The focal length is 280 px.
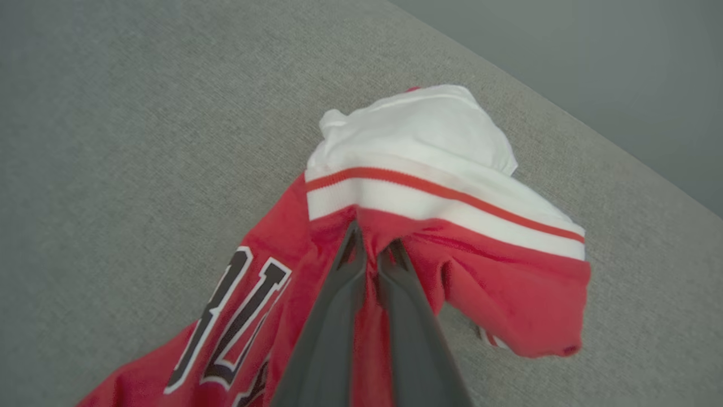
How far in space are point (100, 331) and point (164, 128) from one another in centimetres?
11.7

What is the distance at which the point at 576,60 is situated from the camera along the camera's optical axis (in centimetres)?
33.6

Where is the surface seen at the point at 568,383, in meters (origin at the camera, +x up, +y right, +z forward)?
(-0.100, 0.114, 0.147)

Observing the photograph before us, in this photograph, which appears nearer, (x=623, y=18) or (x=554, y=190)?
(x=554, y=190)

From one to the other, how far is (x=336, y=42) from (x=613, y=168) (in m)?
0.22

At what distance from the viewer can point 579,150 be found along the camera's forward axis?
7.76 inches

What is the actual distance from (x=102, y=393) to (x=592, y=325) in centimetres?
25.6

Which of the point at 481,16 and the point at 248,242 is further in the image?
the point at 481,16

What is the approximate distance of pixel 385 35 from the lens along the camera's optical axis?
0.21m

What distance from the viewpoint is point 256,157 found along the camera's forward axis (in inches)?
6.48

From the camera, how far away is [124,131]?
163 millimetres

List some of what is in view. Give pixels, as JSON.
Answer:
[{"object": "garment", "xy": [428, 186]}]

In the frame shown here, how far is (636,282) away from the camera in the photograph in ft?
0.55

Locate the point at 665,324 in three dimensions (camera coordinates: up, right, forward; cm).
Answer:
(-7.6, 19.0, 16.2)

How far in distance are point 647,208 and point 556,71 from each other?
256 mm

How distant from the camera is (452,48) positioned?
21.8cm

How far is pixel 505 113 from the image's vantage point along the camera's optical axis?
19.7cm

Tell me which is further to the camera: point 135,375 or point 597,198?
point 597,198
